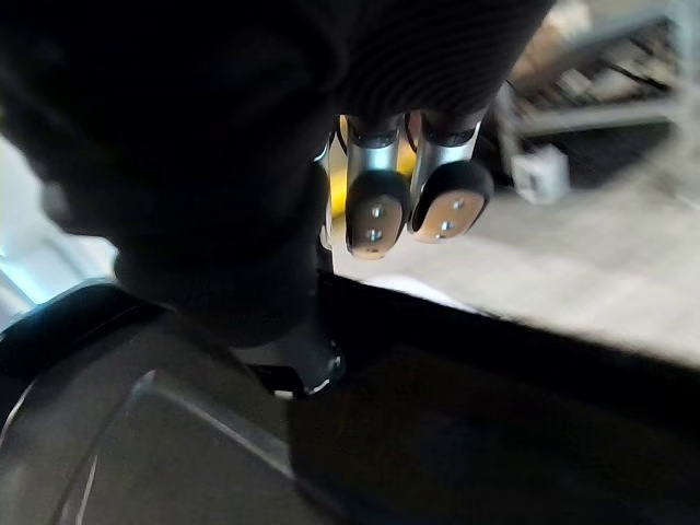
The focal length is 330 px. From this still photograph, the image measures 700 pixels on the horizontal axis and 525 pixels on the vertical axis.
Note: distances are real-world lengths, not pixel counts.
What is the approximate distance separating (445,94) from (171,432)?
126 mm

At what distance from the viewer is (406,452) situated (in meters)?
0.091

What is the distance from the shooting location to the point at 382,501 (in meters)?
0.086

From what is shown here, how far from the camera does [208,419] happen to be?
0.109 metres

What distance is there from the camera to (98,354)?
0.157 metres

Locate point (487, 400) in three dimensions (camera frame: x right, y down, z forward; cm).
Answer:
(4.1, 3.6, 9.5)

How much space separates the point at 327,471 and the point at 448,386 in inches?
1.67

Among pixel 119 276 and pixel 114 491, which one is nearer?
pixel 119 276

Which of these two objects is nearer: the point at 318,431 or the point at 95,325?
the point at 318,431

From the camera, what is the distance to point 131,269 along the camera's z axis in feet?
0.204

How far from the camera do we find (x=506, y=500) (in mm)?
80

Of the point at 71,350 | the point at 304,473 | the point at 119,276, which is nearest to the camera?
the point at 119,276

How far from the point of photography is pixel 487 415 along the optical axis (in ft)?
0.304

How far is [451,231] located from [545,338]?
4.5 cm

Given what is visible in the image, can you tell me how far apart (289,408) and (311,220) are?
0.217 ft

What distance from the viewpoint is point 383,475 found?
0.089 meters

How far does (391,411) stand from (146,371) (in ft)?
0.314

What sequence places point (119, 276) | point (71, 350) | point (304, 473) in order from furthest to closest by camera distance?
point (71, 350) → point (304, 473) → point (119, 276)

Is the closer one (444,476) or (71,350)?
(444,476)

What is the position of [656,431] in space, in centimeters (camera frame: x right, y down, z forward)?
(7.5, 3.8, 7.8)

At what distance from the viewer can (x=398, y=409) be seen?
9.8 cm

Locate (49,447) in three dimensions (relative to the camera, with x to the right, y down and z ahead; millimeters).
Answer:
(-117, 69, 131)

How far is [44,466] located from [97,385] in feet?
0.125
